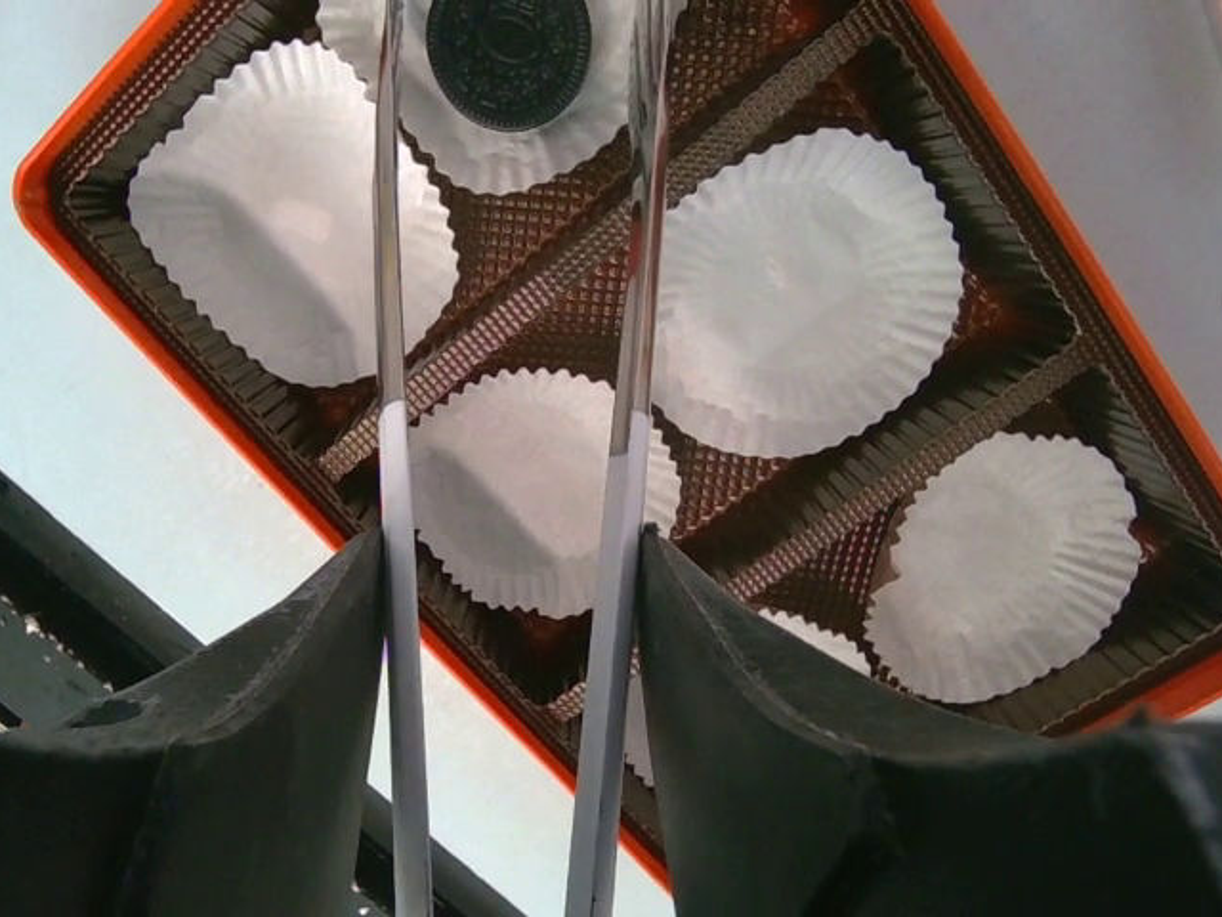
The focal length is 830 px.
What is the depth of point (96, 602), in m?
0.312
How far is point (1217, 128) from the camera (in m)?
0.239
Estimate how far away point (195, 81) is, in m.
0.215
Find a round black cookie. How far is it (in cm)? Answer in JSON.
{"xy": [510, 46], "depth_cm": 22.8}
